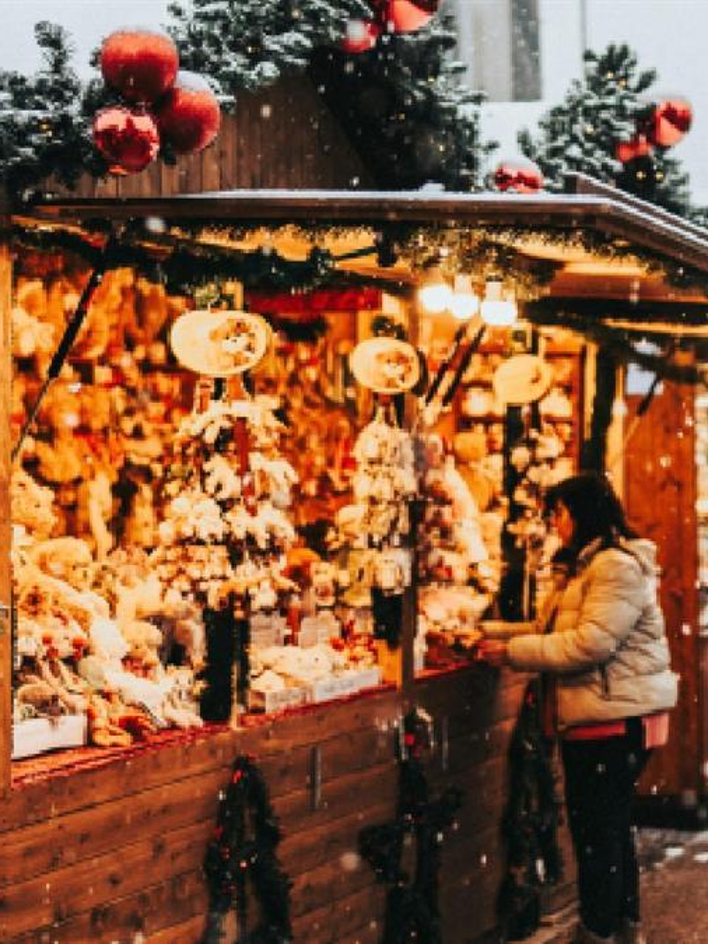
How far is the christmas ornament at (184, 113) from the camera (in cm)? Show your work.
Edges: (187, 71), (187, 155)
Actual size: about 25.2 cm
Size in the image = 155 - 71 = 84 px
Focal length: about 1810 px
Distance = focal length * actual size / size in the image = 1810 * 25.2 / 84 = 543.0 cm
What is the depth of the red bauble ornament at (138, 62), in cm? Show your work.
Edges: (98, 64), (179, 64)
Actual size: about 23.1 cm
Size in the image = 179 - 98 = 81 px
Distance = focal length * actual size / size in the image = 1810 * 23.1 / 81 = 516.2 cm
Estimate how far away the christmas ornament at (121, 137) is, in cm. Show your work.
Edges: (92, 140), (160, 140)
Actual size: about 18.8 cm
Size in the image = 160 - 92 = 68 px
Distance = focal length * actual size / size in the image = 1810 * 18.8 / 68 = 500.4 cm
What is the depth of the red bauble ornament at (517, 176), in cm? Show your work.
Edges: (491, 178), (544, 179)
Actual size: about 23.8 cm
Size in the image = sqrt((544 - 491)^2 + (179 - 178)^2) = 53 px
Distance = focal length * actual size / size in the image = 1810 * 23.8 / 53 = 812.8 cm
